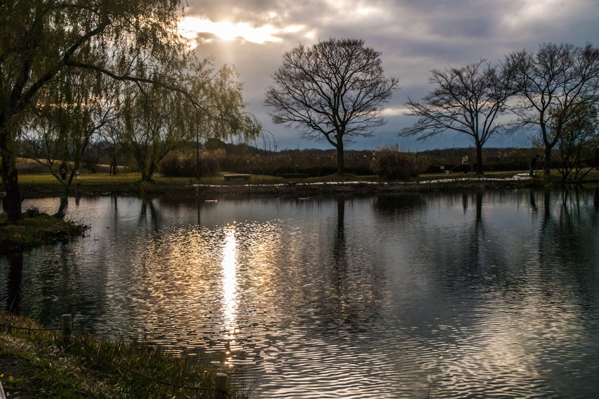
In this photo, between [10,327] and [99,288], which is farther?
[99,288]

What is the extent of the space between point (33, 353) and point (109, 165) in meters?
69.6

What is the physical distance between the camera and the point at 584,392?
5535 mm

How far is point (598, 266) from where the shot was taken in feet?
37.2

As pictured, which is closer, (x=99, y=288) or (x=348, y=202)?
(x=99, y=288)

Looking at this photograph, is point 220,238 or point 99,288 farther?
point 220,238

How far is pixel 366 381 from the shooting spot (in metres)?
5.86

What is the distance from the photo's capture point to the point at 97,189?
122 feet

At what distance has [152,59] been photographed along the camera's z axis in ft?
43.2

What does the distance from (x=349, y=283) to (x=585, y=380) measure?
16.8 ft

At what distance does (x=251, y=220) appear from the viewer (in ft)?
69.1

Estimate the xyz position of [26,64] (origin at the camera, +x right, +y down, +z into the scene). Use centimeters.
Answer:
(-725, -359, 1319)

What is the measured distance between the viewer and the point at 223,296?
31.2ft

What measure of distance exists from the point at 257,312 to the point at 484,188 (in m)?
31.6

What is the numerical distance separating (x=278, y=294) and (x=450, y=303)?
316cm

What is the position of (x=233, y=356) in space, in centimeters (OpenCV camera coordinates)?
(-88, 208, 658)

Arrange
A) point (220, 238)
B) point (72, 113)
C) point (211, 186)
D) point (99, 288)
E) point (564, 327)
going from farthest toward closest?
point (211, 186)
point (220, 238)
point (72, 113)
point (99, 288)
point (564, 327)

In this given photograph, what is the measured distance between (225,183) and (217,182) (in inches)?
48.8

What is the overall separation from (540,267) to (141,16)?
38.6 ft

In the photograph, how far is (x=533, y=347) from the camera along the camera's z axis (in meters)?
6.74

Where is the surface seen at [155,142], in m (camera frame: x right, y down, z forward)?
(-3.80, -1.50, 13.09)

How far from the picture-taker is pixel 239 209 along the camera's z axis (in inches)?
1017

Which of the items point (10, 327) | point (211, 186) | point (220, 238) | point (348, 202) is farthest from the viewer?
point (211, 186)
